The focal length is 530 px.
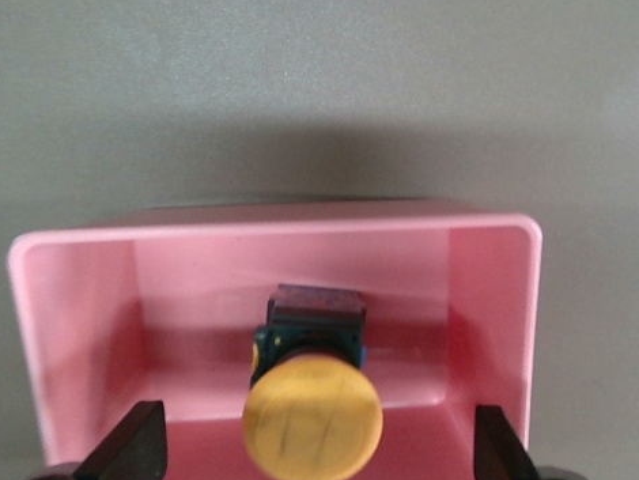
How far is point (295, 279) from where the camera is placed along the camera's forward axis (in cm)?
21.5

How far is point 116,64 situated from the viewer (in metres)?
0.196

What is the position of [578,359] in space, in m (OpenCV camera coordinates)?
(0.118, 0.055, 0.231)

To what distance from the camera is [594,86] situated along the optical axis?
20.1cm

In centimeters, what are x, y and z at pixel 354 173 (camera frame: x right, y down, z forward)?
(1.4, -2.6, 20.8)

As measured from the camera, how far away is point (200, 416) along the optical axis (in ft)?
0.755

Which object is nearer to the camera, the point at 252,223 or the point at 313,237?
the point at 252,223

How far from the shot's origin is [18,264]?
140 millimetres

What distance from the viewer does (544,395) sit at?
0.771 feet

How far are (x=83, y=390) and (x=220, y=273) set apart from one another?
65mm

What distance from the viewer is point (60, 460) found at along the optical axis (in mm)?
158

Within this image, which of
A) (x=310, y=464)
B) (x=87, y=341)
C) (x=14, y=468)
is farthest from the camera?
(x=14, y=468)

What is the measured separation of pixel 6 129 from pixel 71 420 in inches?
4.35

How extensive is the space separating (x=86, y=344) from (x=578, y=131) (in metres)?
0.198

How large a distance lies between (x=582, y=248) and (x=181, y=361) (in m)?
0.176

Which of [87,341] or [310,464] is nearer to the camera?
[310,464]

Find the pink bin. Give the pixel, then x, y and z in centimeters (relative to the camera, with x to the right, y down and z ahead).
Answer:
(50,333), at (-7.5, 2.6, 15.3)

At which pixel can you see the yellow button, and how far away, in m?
(312, 418), 0.143 m

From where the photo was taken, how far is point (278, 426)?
0.143m
